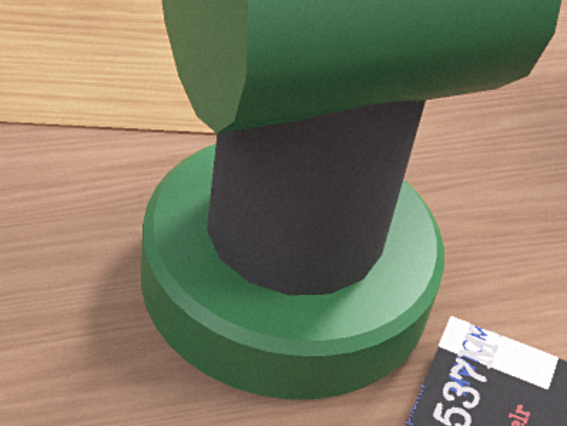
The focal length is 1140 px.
So how far away from us is pixel (345, 67) in this picture?
[A] 0.189 m
[B] 0.571 m
[C] 0.109 m
[D] 0.328 m
[D]
Depth check: is pixel (200, 143) in front of pixel (217, 59) from the camera's point of view?
[A] Yes
[B] No
[B]
What depth does the camera see pixel (168, 197) at?
[A] 0.448 m
[B] 0.745 m
[A]
Work out how far pixel (164, 61) is from the camera's viewpoint.
[A] 0.356 m
[B] 0.560 m
[B]
